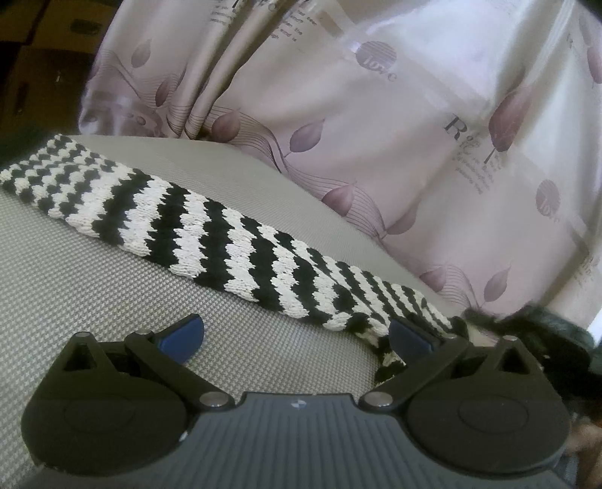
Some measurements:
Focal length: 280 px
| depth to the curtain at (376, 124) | 51 cm |
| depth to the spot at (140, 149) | 30 cm |
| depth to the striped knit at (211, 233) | 25 cm |
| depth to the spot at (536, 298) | 55 cm |
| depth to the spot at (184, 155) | 37 cm |
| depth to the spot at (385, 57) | 44 cm |
